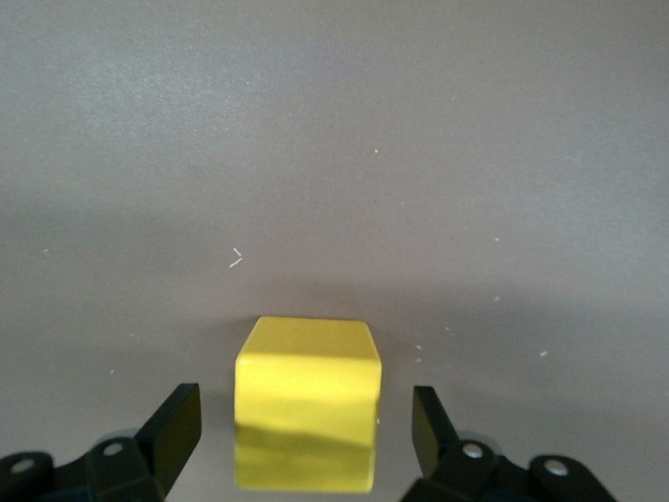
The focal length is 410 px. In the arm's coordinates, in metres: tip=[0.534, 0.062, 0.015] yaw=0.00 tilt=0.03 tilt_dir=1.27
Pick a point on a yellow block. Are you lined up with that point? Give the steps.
Yellow block: pixel (306, 412)
Where the gripper would land: (310, 399)
Gap right in the image ≈ 0.000 m
Gap up in the image ≈ 0.007 m (measured in the arm's xy plane; from this camera angle, the point appears below the landing spot)
Image right, in the arm's axes = (cos(yaw), sin(yaw)) = (cos(0.00), sin(0.00)) = (1.000, 0.000)
Image up, in the arm's axes = (-sin(yaw), cos(yaw)) = (0.000, 1.000)
Move = gap right × image right + gap up × image up = 0.000 × (1.000, 0.000) + 0.007 × (0.000, 1.000) = (0.000, 0.007) m
Goal = tip + move = (0.534, 0.062) + (0.000, 0.007) = (0.534, 0.069) m
Distance to move = √(0.000² + 0.007²) = 0.007 m
Lined up (within 0.02 m)? 0.007 < 0.02, so yes
